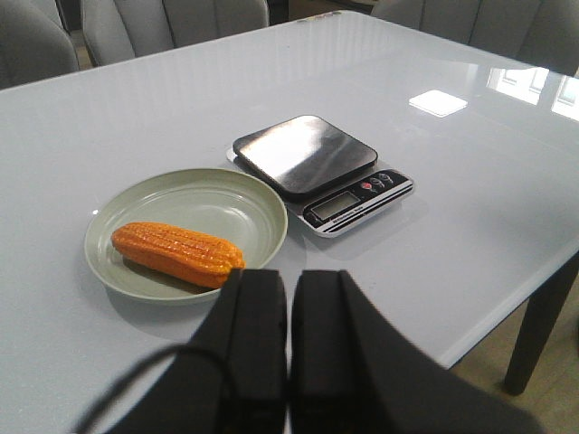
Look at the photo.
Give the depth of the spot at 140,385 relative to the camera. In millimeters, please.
Roughly 338 mm.
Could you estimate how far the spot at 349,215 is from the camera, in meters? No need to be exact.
The camera is 0.46 m from the spot at 349,215.
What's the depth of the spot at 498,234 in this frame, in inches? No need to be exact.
I'd estimate 19 in.
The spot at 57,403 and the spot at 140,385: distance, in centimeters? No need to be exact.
6 cm or so.
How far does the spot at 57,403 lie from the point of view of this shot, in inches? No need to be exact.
13 in or so.
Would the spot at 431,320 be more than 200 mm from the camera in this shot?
Yes
